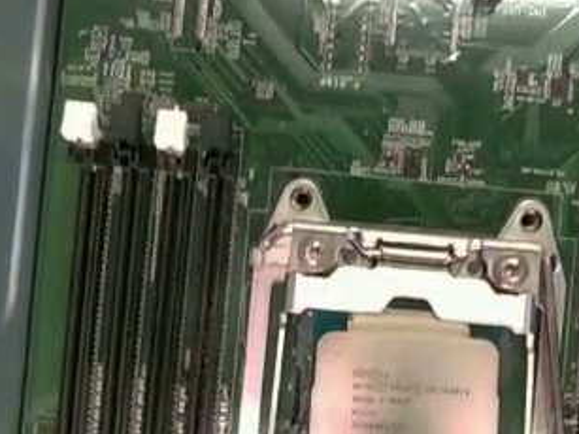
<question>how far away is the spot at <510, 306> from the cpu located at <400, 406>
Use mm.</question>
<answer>Roughly 35 mm in a straight line.</answer>
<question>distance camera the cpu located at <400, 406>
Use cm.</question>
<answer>17.3 cm from the camera.</answer>
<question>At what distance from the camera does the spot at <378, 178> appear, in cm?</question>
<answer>Roughly 18.1 cm.</answer>
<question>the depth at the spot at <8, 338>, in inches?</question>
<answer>7.1 in or so.</answer>
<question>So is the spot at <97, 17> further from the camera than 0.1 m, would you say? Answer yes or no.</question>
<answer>yes</answer>
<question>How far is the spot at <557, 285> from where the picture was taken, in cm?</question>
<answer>About 17.7 cm.</answer>
